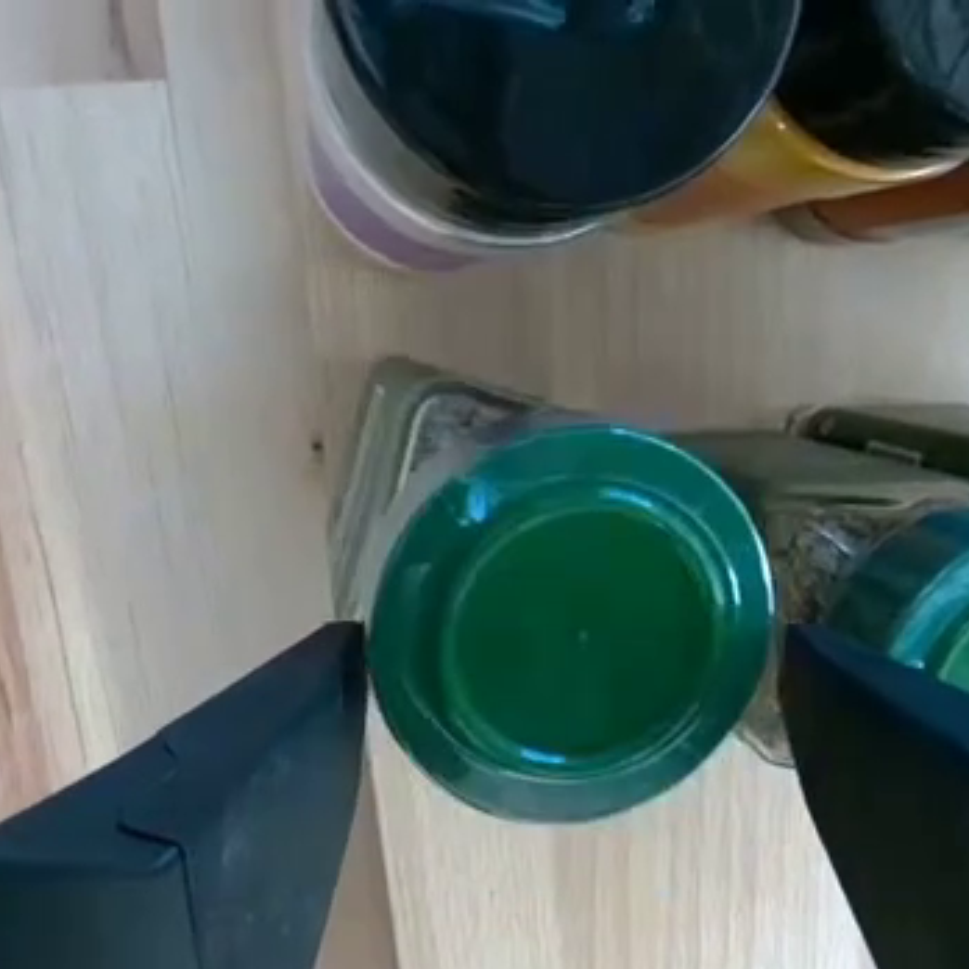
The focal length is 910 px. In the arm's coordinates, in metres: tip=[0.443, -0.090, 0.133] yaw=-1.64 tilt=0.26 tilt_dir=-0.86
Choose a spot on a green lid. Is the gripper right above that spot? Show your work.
Green lid: pixel (566, 655)
Going straight down, the gripper lands at: (581, 656)
Error right in the image ≈ -0.005 m
Error up in the image ≈ 0.004 m
Image right, in the arm's axes = (cos(yaw), sin(yaw)) = (cos(-1.64), sin(-1.64)) = (-0.069, -0.998)
Image up, in the arm's axes = (-sin(yaw), cos(yaw)) = (0.998, -0.069)
Move = error right × image right + error up × image up = -0.005 × (-0.069, -0.998) + 0.004 × (0.998, -0.069) = (0.004, 0.005) m
Goal = tip + move = (0.443, -0.090) + (0.004, 0.005) = (0.447, -0.085) m
Distance to move = √(0.004² + 0.005²) = 0.006 m
Lined up (within 0.02 m)? 0.006 < 0.02, so yes
